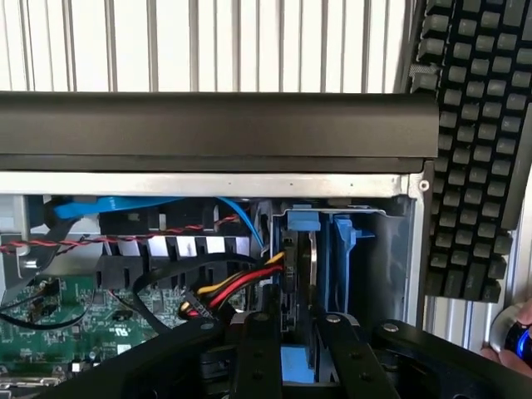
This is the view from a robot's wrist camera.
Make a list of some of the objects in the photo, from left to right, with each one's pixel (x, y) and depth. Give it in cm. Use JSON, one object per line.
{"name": "green circuit board", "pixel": [108, 329], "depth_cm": 32.4}
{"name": "black computer keyboard", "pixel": [475, 56], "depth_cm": 27.6}

